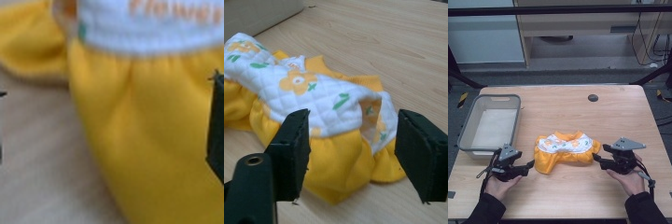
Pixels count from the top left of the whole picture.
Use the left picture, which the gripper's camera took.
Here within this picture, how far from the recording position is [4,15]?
196 mm

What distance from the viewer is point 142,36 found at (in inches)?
5.41

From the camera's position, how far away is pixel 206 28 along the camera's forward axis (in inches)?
5.42

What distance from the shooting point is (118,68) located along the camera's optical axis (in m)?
0.138

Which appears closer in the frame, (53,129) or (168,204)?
(168,204)

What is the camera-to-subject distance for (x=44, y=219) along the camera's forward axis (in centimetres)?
15.7

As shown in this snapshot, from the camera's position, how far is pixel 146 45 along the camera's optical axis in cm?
13.7

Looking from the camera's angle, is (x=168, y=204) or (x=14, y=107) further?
(x=14, y=107)

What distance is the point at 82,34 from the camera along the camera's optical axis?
14.0 cm

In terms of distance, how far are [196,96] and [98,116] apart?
0.033 meters

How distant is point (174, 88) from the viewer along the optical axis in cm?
13.6

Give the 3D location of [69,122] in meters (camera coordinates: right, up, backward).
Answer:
(-0.019, -0.004, -0.183)

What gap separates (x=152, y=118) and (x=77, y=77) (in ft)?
0.094

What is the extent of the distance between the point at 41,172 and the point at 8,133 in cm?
2.4

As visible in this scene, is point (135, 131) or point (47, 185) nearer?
point (135, 131)

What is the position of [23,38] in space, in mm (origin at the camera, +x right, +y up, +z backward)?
(-42, 35, -188)

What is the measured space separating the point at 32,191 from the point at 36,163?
0.49 inches
